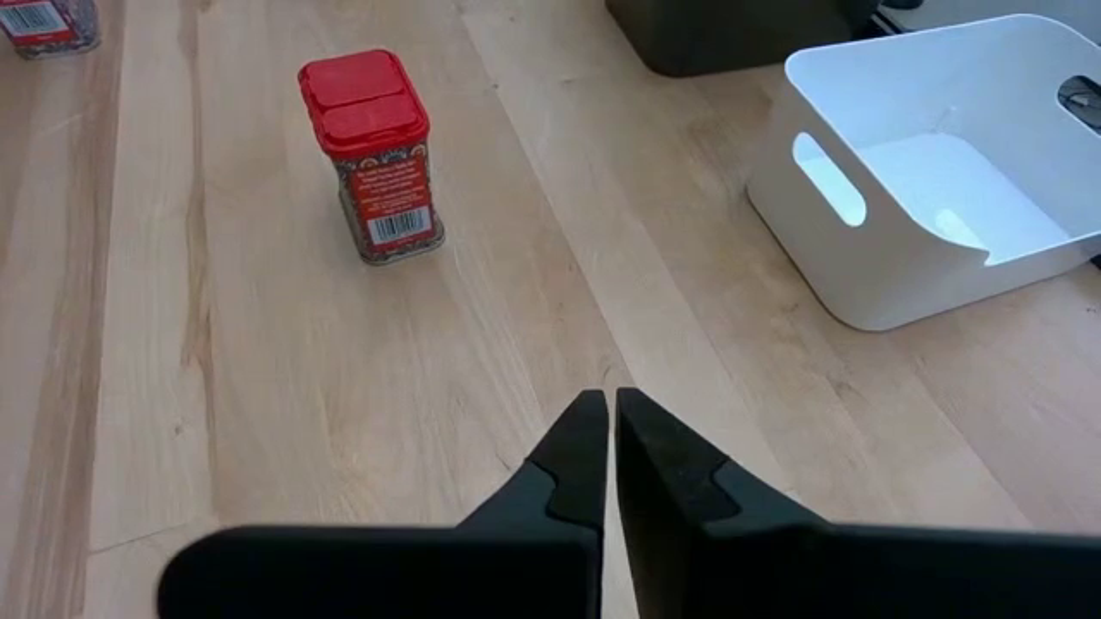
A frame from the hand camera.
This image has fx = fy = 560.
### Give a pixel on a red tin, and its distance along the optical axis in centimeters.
(372, 153), 24cm

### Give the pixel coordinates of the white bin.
(826, 241)

